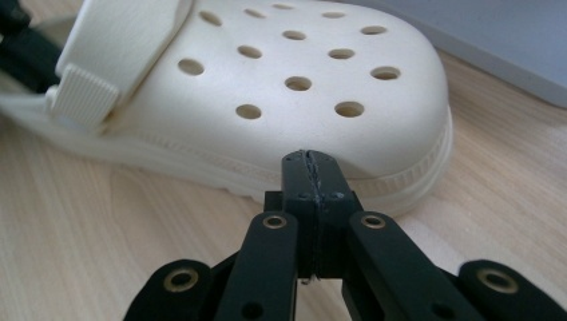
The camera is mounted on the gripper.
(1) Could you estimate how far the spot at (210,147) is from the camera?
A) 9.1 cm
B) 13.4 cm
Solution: B)
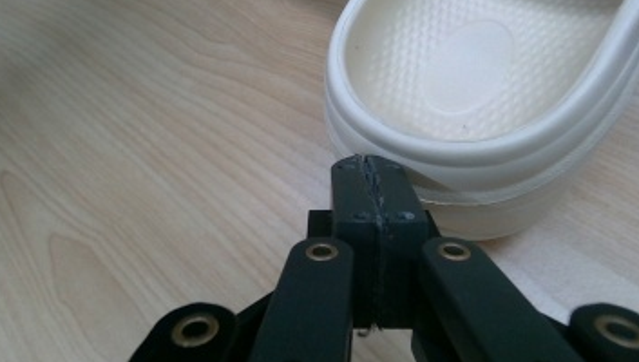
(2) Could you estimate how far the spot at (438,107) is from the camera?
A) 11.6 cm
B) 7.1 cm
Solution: A)
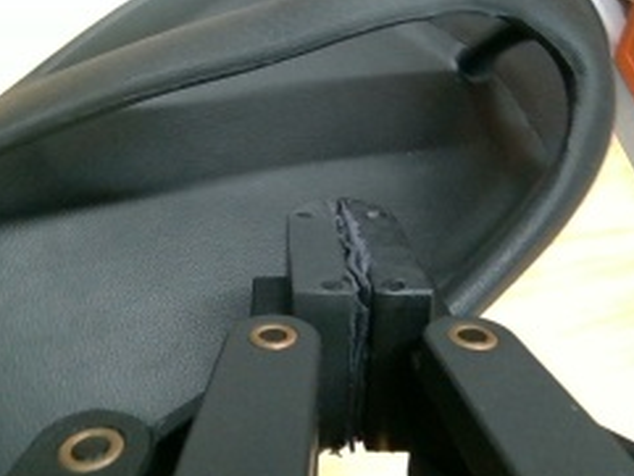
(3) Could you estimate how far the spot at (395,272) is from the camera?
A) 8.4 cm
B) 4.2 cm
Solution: A)
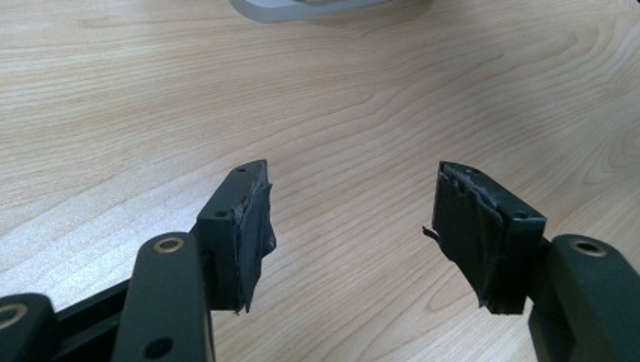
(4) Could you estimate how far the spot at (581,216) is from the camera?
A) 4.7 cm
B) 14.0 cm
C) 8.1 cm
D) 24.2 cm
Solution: D)
